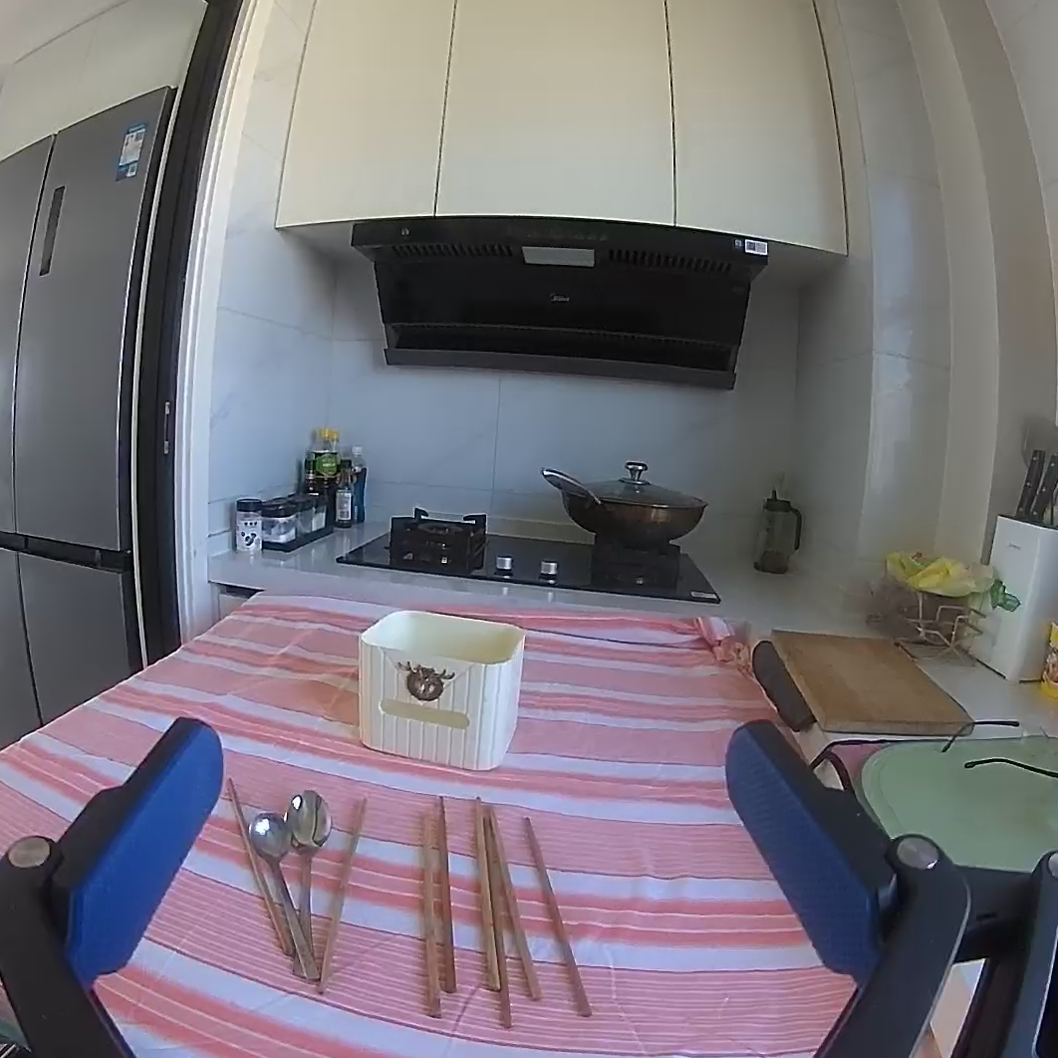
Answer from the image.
Question: Am I right that the cream utensil box at <440, 679> is wider than 7 centimeters?
(A) Yes (B) No
Answer: A

Question: The striped cloth at <711, 994> — depth?
(A) 60.3 centimeters (B) 30.5 centimeters
Answer: B

Question: how far away is the cream utensil box at <440, 679> from the striped cloth at <711, 994>
(A) 56.3 centimeters (B) 26.3 centimeters (C) 18.0 centimeters (D) 38.5 centimeters
Answer: D

Question: How far does the camera sit from the wooden cutting board at <861, 684>?
(A) 280.0 centimeters (B) 64.4 centimeters (C) 134.3 centimeters
Answer: B

